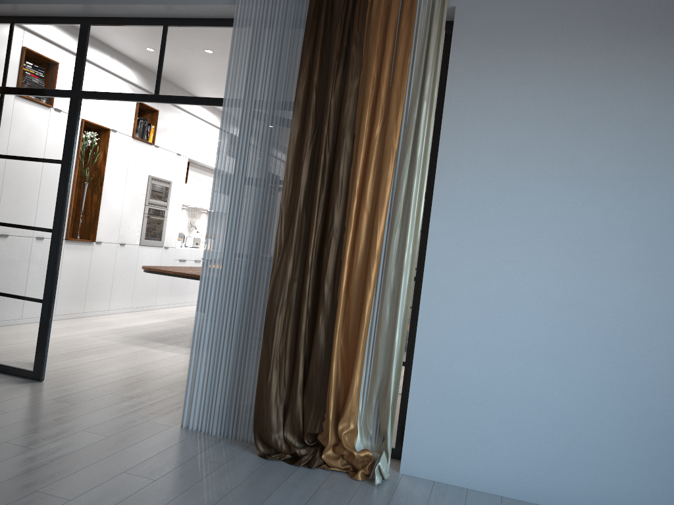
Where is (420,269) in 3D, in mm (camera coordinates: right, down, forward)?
(511, 195, 3556)

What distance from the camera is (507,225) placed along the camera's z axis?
3.23m

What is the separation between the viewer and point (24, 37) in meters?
4.47

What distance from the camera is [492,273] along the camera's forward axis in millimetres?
3241

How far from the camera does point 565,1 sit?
3221mm

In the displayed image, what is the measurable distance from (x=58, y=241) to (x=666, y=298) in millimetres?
3939

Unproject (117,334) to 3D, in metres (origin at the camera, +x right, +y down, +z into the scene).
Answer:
(-2.42, 1.07, 6.44)

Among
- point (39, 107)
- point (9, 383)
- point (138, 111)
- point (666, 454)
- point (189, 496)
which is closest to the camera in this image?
point (189, 496)

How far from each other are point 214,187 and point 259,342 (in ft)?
3.30

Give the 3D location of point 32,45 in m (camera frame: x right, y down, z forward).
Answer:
(-2.32, -1.47, 4.45)

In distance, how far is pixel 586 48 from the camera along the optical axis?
3.18 meters

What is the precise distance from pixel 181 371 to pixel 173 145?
15.1ft

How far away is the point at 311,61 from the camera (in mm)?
3456

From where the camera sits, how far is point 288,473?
3112 mm

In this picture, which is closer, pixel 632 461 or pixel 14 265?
pixel 632 461

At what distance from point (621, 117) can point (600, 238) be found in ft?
2.15

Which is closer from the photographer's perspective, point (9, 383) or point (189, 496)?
point (189, 496)

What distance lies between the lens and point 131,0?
156 inches

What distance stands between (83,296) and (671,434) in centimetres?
647

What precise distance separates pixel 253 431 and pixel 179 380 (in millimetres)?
1689

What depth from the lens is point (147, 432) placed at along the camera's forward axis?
3.47 metres

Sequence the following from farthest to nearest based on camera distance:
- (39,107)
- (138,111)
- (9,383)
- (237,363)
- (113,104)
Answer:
(138,111), (113,104), (39,107), (9,383), (237,363)

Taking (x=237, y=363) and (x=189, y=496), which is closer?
(x=189, y=496)
